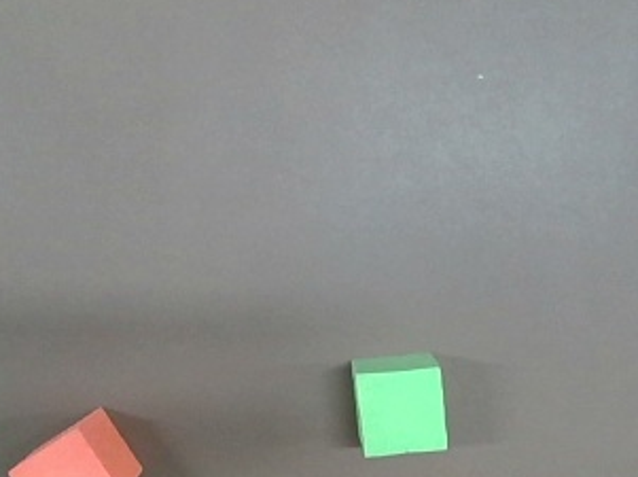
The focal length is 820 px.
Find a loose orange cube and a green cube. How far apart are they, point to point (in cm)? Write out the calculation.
Loose orange cube: at (77, 471), depth ≈ 57.8 cm
Green cube: at (401, 405), depth ≈ 56.5 cm
Offset in the image plane ≈ 23.3 cm
Depth offset = 57.8 - 56.5 = 1.3 cm
Straight-line distance = √(offset in the image plane² + depth offset²) = √(23.3² + 1.3²) = 23.3 cm
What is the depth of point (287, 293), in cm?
61.6
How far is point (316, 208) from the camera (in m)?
0.609
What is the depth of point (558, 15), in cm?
59.2
